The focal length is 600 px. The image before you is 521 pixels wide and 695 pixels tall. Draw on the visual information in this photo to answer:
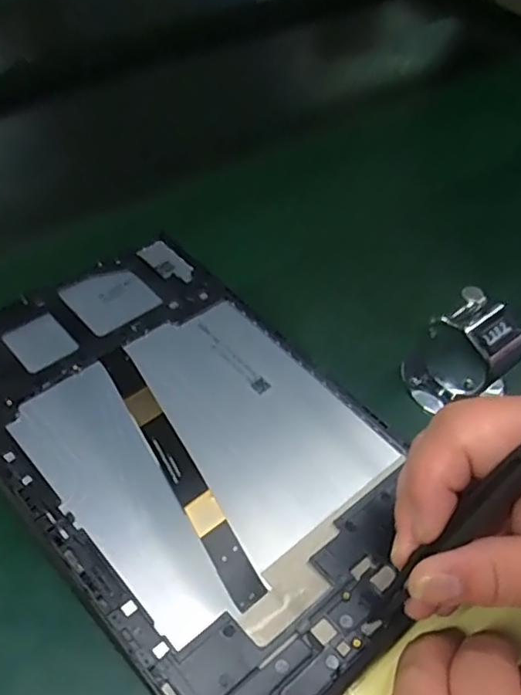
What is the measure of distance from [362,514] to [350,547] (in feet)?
0.053

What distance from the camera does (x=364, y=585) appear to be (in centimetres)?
22.6

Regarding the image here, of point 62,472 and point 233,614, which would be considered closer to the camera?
point 233,614

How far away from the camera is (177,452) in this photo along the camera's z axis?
0.262m

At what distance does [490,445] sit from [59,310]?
0.742 ft

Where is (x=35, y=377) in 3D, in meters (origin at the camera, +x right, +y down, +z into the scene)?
(-0.109, 0.015, 0.287)

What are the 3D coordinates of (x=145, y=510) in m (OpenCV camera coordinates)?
(-0.049, 0.069, 0.244)

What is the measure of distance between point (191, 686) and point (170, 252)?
232 millimetres

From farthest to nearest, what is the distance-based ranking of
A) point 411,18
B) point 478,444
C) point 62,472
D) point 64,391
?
1. point 411,18
2. point 64,391
3. point 62,472
4. point 478,444

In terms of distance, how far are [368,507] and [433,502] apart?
0.062m

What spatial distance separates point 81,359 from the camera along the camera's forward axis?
0.297 meters

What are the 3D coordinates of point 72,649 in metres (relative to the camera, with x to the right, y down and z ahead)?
(-0.077, 0.123, 0.228)

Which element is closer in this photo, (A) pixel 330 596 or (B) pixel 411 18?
(A) pixel 330 596

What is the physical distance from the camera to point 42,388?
0.284m

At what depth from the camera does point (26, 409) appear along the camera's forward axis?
0.905ft

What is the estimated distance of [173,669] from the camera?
0.664 feet

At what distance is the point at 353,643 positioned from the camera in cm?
21.1

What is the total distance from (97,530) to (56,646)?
1.96 inches

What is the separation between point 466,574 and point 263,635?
0.078m

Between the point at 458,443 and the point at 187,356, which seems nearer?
the point at 458,443

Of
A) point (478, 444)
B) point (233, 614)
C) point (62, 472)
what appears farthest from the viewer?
point (62, 472)

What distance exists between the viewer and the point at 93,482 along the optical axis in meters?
0.252

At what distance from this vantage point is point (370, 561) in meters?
0.233
